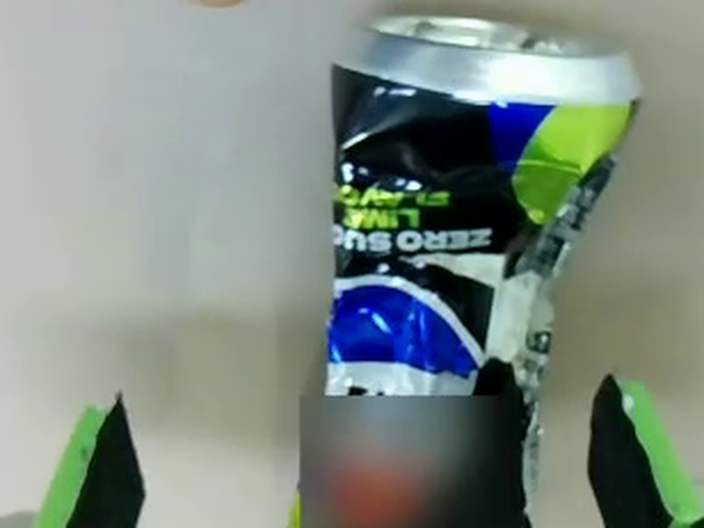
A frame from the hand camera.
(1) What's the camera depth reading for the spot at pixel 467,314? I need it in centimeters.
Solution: 12.5 centimeters
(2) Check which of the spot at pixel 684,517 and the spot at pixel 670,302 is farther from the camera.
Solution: the spot at pixel 670,302
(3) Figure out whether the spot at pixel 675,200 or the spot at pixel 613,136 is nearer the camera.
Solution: the spot at pixel 613,136
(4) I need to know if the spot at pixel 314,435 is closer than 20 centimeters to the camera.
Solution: yes
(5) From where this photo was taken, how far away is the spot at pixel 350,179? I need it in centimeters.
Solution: 12.0 centimeters
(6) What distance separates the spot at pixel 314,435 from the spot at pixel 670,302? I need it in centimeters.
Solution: 8.4 centimeters
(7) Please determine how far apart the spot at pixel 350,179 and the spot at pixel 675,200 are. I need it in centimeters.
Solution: 7.8 centimeters
